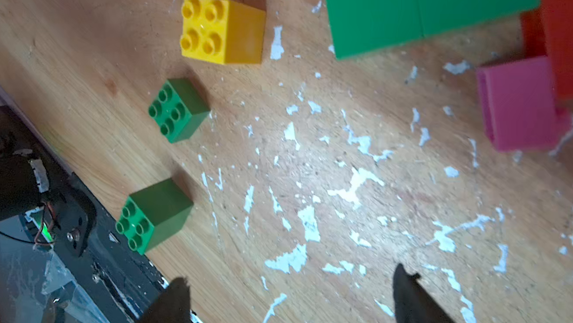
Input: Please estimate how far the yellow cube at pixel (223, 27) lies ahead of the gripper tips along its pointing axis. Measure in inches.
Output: roughly 3.9 inches
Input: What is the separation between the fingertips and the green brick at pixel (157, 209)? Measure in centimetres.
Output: roughly 16.1 centimetres
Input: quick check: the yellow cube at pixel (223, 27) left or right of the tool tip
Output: left
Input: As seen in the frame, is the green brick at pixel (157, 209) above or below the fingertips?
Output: above
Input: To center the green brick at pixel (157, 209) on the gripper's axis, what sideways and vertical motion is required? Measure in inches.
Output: 4.1 inches left and 2.4 inches down
